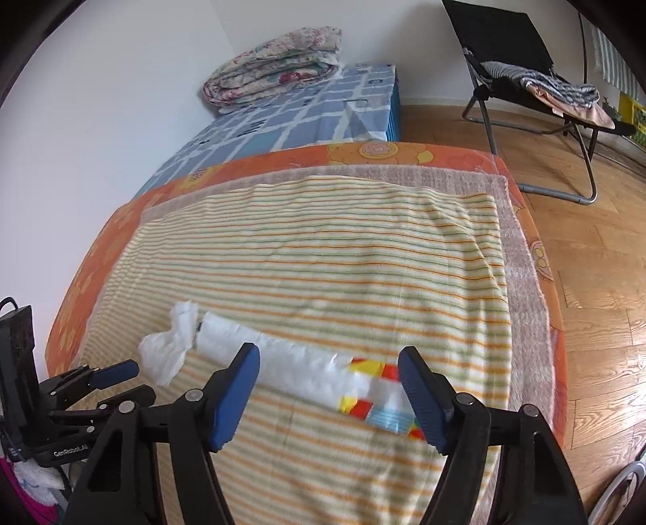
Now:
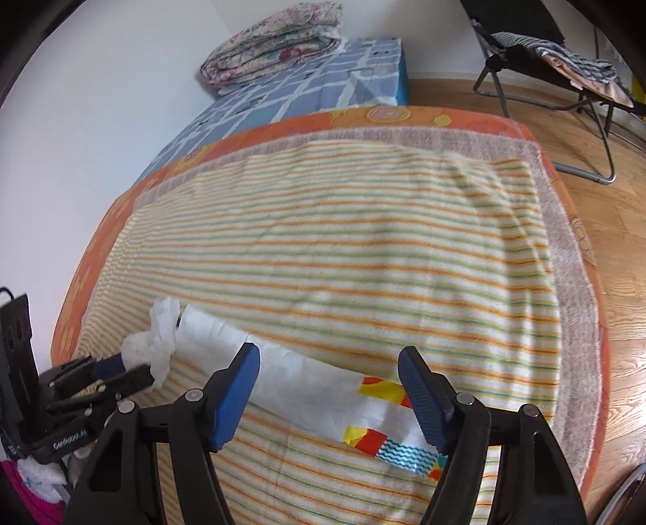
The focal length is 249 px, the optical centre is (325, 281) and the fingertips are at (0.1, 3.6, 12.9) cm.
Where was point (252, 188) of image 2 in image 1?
[260, 214]
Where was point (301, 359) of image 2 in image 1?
[304, 348]
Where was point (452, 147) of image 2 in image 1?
[430, 183]
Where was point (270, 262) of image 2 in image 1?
[277, 277]
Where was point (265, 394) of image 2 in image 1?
[275, 377]
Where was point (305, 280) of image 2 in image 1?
[306, 292]
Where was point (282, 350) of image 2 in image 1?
[288, 343]
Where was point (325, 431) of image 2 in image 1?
[324, 402]
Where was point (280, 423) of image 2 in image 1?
[286, 402]
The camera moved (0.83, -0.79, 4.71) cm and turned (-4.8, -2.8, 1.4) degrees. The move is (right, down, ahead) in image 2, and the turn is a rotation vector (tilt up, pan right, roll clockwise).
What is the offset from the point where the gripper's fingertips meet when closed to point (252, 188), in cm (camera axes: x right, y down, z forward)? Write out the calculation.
Same point in image 1: (260, 214)
Lens distortion: too large to triangulate
Estimated depth ≈ 23.9 cm
Right of the camera ≈ -7.6 cm
Down from the camera ≈ -9.6 cm
From the fingertips = (right, down, depth) - fingertips = (-7.6, -9.6, 23.9) - (0.1, 3.6, 12.9) = (-7.7, -13.2, 11.0) cm
If I closed now, would that point be between the fingertips? no
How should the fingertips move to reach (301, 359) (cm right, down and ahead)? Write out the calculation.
Same point in image 1: (304, 348)
Lens distortion: small
With the camera's turn undone = (304, 348) rotated by (4.8, 2.8, -1.4) degrees = (318, 326)
Parallax in y = 326 - 359 = -33 px
Pixels from centre = 326 - 281 = 45 px
Depth = (focal length · move down - pixels from centre · move ahead) / parallax = (249 · (-0.79) - 45 · 4.71) / (-33) = (-196.71 - 211.95) / (-33) = -408.66 / (-33) = 12.4 cm
Right of the camera ≈ -1.2 cm
Down from the camera ≈ 4.1 cm
From the fingertips = (right, down, depth) - fingertips = (-1.2, 4.1, 12.4) - (0.1, 3.6, 12.9) = (-1.3, 0.5, -0.5) cm
If I closed now, would that point be between the fingertips? yes
